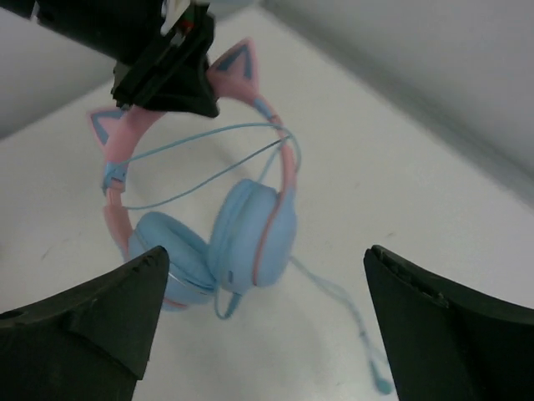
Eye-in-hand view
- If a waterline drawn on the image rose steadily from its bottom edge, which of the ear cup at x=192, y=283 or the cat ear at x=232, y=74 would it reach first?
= the ear cup
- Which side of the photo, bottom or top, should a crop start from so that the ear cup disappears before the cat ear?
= bottom
